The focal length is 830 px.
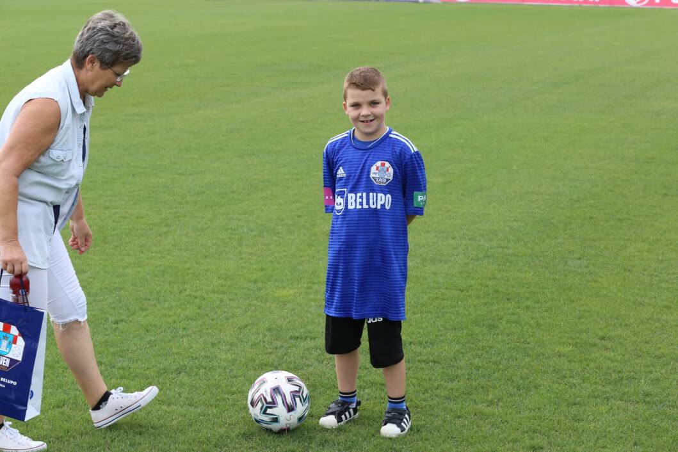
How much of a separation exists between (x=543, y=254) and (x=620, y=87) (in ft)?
33.0

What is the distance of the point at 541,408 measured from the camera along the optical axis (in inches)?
173

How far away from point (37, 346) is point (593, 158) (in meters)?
8.01

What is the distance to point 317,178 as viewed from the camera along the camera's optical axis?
9227mm

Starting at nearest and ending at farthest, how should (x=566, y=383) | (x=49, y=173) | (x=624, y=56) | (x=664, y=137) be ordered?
(x=49, y=173) → (x=566, y=383) → (x=664, y=137) → (x=624, y=56)

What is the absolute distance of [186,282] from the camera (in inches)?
245

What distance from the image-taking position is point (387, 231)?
3990 millimetres

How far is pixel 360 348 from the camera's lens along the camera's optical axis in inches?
204

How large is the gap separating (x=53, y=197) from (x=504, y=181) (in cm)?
630

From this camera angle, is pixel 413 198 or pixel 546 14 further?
pixel 546 14

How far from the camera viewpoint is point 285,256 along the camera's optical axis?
6.82 metres

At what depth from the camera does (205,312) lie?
5.67 m

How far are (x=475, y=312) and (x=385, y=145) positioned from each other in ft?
6.91

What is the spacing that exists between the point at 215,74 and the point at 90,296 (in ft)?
37.8

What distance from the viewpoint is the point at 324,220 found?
7.80 metres

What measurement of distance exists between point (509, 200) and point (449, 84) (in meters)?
7.96

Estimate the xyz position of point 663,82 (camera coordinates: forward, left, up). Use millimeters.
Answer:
(16516, -6436, 2850)

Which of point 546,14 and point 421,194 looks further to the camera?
point 546,14

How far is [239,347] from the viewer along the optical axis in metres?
5.13

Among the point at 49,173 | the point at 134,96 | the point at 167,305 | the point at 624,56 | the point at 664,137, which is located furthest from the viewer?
the point at 624,56

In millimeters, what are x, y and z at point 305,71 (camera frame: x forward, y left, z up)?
(17578, 716, 3263)

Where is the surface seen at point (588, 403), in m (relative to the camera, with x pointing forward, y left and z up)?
(4.43, -1.33, -0.95)
